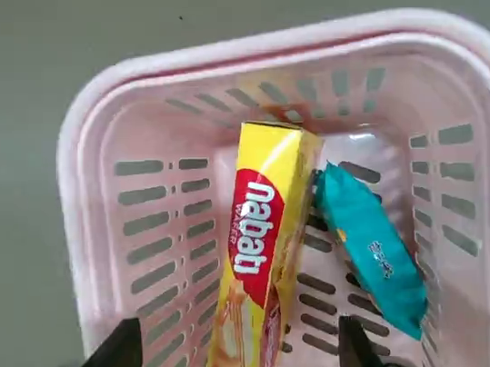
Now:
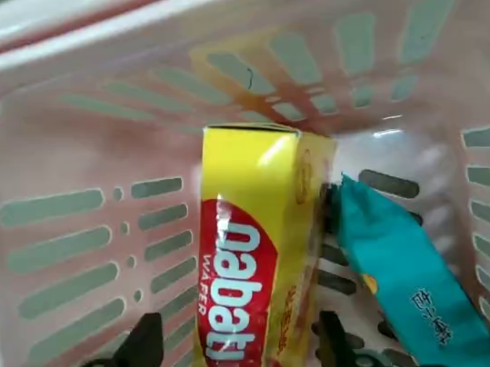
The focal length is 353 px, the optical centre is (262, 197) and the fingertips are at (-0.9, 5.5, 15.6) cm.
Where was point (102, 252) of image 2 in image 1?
[161, 203]
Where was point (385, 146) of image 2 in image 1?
[357, 145]
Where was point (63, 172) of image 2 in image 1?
[146, 146]
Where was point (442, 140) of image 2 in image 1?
[397, 143]
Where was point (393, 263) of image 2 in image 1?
[357, 222]
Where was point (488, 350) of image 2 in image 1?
[416, 283]
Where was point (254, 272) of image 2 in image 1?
[269, 215]
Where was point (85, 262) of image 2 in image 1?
[153, 207]
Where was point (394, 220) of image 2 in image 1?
[360, 193]
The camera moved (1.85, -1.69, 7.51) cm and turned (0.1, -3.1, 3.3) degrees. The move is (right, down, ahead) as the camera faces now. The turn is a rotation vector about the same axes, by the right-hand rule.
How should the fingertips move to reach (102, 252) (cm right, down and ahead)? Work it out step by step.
Same point in image 1: (161, 203)
Lens distortion: small
With the camera's turn undone = (161, 203) rotated by (-0.1, 3.1, -3.3) degrees = (182, 209)
Shift in x = 182 - 102 = 80 px
Pixels from centre = 182 - 262 = -80 px
Depth = (focal length · move right - pixels from centre · move ahead) / shift = (353 · 1.85 - (-80) · 7.51) / 80 = (653.05 - (-600.8)) / 80 = 1253.85 / 80 = 15.7 cm
Right of the camera = (x - centre x) · depth / focal length = (102 - 262) · 15.7 / 353 = -7.1 cm
Down from the camera = (y - centre y) · depth / focal length = (252 - 197) · 15.7 / 353 = 2.4 cm
From the fingertips = (right, down, depth) - fingertips = (-7.1, 2.4, 15.7) - (-0.9, 5.5, 15.6) = (-6.2, -3.1, 0.1) cm
Between the fingers? no
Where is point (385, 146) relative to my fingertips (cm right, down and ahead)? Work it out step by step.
Same point in image 1: (357, 145)
Lens distortion: small
With the camera's turn undone = (357, 145) rotated by (-0.1, 3.1, -3.3) degrees = (375, 139)
Shift in x = 375 - 385 = -10 px
Pixels from centre = 375 - 262 = 113 px
Depth = (focal length · move right - pixels from centre · move ahead) / shift = (353 · 1.85 - 113 · 7.51) / (-10) = (653.05 - 848.63) / (-10) = -195.58 / (-10) = 19.6 cm
Right of the camera = (x - centre x) · depth / focal length = (385 - 262) · 19.6 / 353 = 6.8 cm
Down from the camera = (y - centre y) · depth / focal length = (146 - 197) · 19.6 / 353 = -2.8 cm
From the fingertips = (right, down, depth) - fingertips = (6.8, -2.8, 19.6) - (-0.9, 5.5, 15.6) = (7.7, -8.3, 4.0) cm
Between the fingers? no
